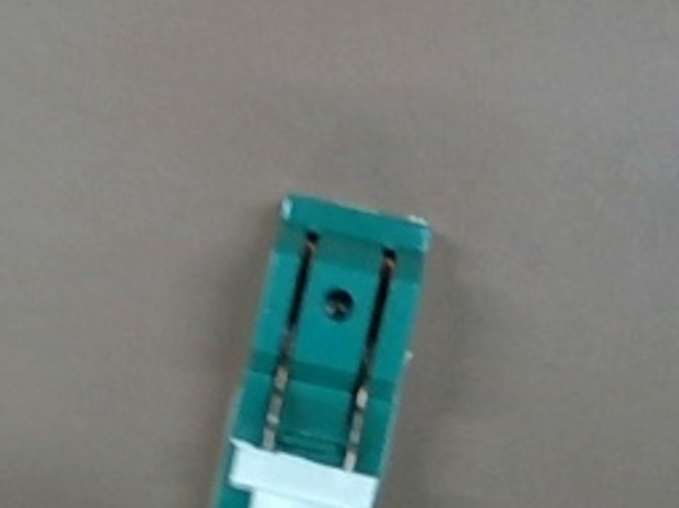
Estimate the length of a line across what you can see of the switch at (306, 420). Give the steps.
Physical span ≈ 4.3 cm
Edge pixels: (235, 405), (389, 438)
Apparent span = √((389 − 235)² + (438 − 405)²) = 157 px
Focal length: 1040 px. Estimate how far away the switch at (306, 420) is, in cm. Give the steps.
Depth = focal length × physical span / apparent span = 1040 × 4.3 / 157 = 28.5 cm
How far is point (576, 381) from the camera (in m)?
0.32
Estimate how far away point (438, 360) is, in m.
0.32
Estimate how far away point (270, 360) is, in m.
0.28
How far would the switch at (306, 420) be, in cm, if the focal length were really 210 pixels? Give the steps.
Depth = focal length × physical span / apparent span = 210 × 4.3 / 157 = 5.8 cm
